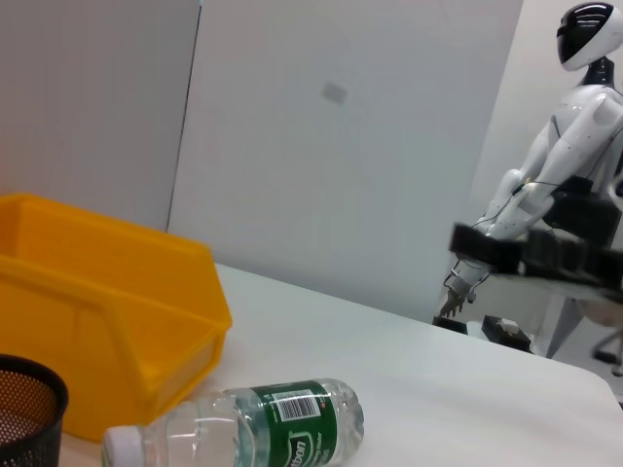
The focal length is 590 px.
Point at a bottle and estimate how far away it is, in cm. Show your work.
Location: (256, 426)
Endpoints: (154, 422), (362, 422)
Size in the image = 362 - 154 = 208 px
Physical size ≈ 14.9 cm
Distance = focal length · physical size / size in the image = 590 · 14.9 / 208 = 42.3 cm
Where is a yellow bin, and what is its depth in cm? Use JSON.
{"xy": [107, 310], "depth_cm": 37.4}
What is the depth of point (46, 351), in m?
0.40
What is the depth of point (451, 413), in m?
0.56
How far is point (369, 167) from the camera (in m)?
0.82
